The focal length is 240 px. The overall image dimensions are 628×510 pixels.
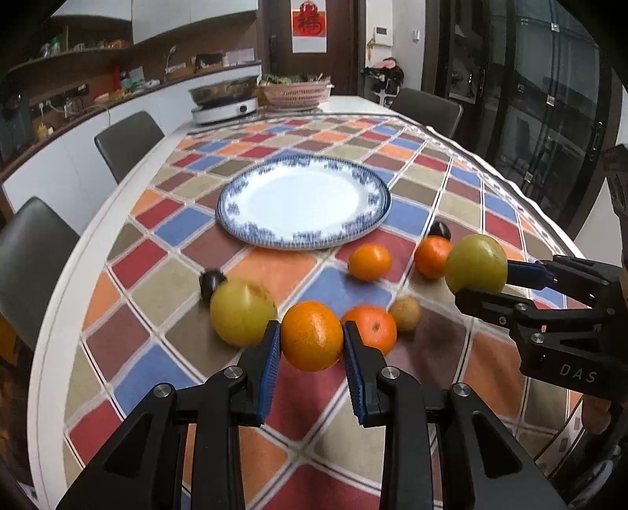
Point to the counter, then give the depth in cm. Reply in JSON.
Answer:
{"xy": [196, 255], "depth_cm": 23.9}

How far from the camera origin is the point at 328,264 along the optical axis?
227mm

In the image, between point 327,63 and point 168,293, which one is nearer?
point 168,293

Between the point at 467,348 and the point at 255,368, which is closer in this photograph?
the point at 255,368

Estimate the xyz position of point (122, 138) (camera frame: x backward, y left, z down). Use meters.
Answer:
(-0.581, 0.686, -0.466)

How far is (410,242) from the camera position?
24.6 cm

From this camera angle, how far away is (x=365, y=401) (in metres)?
0.069

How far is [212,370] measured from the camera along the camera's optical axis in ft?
0.515

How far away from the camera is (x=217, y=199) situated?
0.316 meters

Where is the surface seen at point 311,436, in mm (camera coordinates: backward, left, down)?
(-127, 0, 109)

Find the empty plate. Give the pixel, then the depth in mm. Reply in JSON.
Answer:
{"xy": [303, 202], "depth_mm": 293}

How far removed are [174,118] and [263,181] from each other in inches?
73.61

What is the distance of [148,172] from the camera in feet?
1.403

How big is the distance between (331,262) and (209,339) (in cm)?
13.0

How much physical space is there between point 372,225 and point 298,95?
0.663 meters

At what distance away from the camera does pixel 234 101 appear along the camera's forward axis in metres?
0.640

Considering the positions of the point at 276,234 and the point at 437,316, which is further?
the point at 276,234

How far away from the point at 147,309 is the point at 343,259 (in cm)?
19.9

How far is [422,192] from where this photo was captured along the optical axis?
1.054 ft
